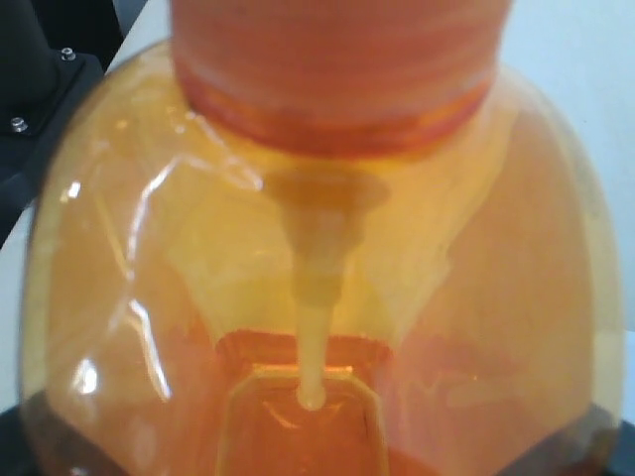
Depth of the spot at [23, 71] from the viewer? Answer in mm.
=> 322
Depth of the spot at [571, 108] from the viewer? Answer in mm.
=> 392
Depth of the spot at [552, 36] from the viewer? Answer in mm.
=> 455
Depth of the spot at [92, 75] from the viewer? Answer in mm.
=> 372
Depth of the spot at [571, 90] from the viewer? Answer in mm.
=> 407
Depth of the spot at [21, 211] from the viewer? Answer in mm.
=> 315
